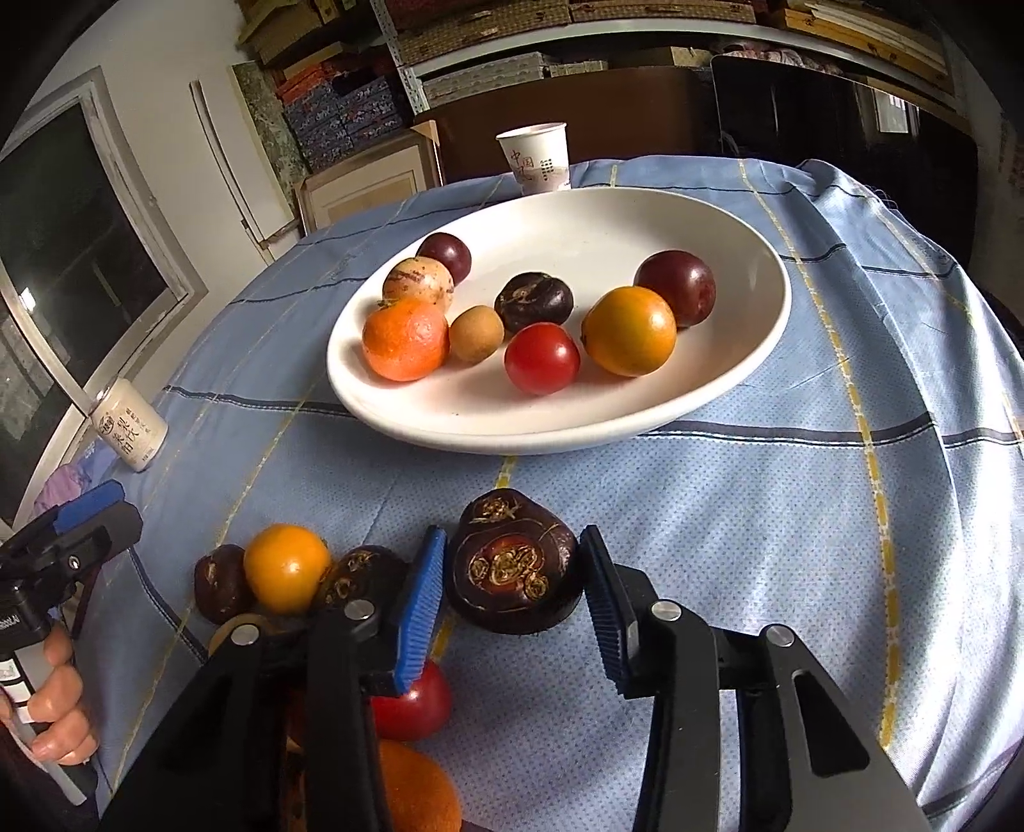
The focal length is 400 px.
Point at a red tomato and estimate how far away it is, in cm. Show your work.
Location: (542, 356)
Edges: (508, 375), (574, 342)
Span in pixels = √((574 − 508)² + (375 − 342)²) = 74 px
Real span ≈ 3.0 cm
Distance from the camera = focal length × real span ÷ span in pixels = 400 × 3.0 ÷ 74 = 16.2 cm
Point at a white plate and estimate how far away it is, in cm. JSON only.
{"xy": [592, 238], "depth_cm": 26.1}
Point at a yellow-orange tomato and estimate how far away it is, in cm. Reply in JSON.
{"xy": [286, 561], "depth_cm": 12.2}
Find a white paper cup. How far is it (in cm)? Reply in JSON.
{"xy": [535, 151], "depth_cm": 31.2}
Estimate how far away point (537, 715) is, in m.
0.10
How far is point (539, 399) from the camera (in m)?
0.17
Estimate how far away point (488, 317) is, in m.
0.18
